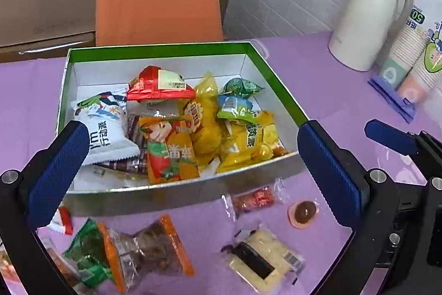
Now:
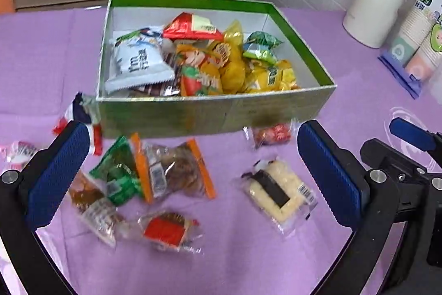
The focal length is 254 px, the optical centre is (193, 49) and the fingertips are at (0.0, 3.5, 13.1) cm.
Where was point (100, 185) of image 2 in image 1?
[73, 268]
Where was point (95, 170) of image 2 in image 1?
[67, 253]
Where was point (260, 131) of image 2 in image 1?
[240, 200]
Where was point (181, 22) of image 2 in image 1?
[146, 80]
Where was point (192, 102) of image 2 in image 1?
[161, 187]
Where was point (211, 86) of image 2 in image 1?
[182, 158]
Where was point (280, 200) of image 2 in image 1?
[263, 272]
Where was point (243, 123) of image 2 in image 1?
[221, 191]
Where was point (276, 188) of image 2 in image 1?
[259, 260]
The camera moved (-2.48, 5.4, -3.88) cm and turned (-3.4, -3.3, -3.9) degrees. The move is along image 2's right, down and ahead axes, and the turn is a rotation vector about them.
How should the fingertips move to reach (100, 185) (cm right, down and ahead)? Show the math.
In image 1: (73, 268)
Lens distortion: too large to triangulate
Estimated depth ≈ 18.9 cm
Right of the camera ≈ -8.2 cm
Down from the camera ≈ 11.9 cm
From the fingertips = (right, down, depth) - fingertips = (-8.2, 11.9, 18.9) - (0.0, 3.5, 13.1) = (-8.2, 8.4, 5.8) cm
Would closing now pinch that exact spot? no
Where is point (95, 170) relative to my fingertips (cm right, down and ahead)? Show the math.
In image 1: (67, 253)
Lens distortion: too large to triangulate
Estimated depth ≈ 20.4 cm
Right of the camera ≈ -9.1 cm
Down from the camera ≈ 11.2 cm
From the fingertips = (right, down, depth) - fingertips = (-9.1, 11.2, 20.4) - (0.0, 3.5, 13.1) = (-9.1, 7.7, 7.3) cm
Would closing now pinch that exact spot? no
